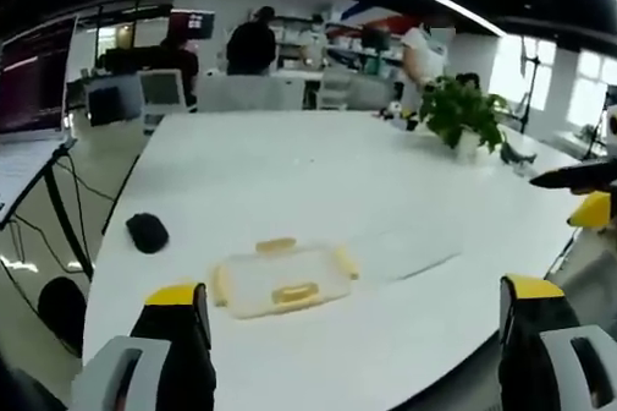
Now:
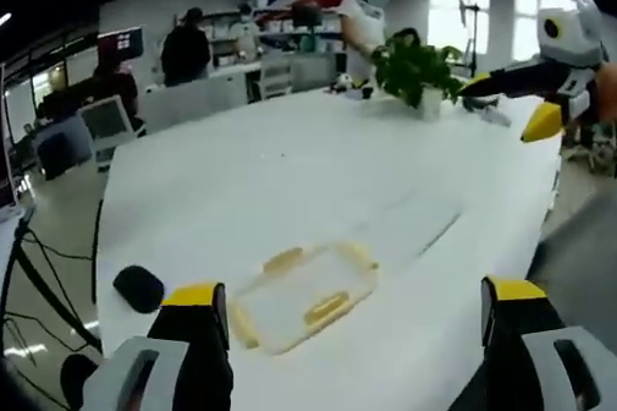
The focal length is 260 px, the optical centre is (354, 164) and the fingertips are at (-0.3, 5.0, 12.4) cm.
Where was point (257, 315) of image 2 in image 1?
[234, 281]
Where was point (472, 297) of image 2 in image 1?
[444, 327]
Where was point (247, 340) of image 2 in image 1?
[218, 299]
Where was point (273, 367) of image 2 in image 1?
[235, 328]
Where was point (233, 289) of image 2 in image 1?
[225, 256]
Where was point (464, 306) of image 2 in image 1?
[434, 332]
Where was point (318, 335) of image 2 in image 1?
[284, 315]
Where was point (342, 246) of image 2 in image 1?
[331, 251]
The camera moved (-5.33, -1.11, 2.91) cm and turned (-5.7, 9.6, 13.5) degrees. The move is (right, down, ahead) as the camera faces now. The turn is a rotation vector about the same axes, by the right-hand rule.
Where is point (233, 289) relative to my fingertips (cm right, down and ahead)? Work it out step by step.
Same point in image 1: (225, 256)
Lens distortion: too large to triangulate
Depth ≈ 29.3 cm
Right of the camera ≈ -16.2 cm
Down from the camera ≈ 16.8 cm
From the fingertips = (right, down, depth) - fingertips = (-16.2, 16.8, 29.3) - (-0.3, 5.0, 12.4) = (-15.9, 11.8, 16.9) cm
Is that point where the fingertips would close? no
